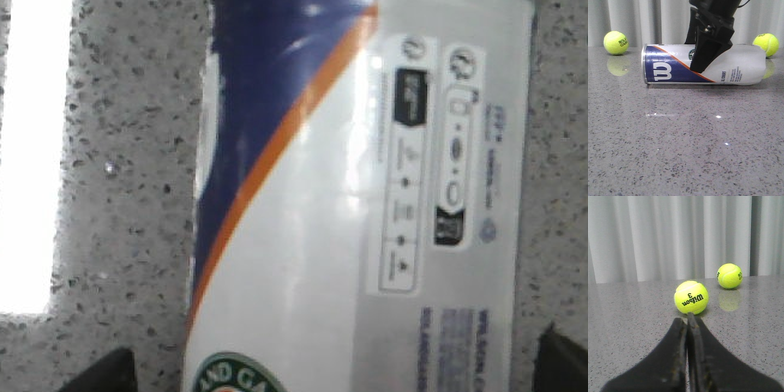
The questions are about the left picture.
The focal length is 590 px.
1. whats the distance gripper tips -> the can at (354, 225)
Approx. 38mm.
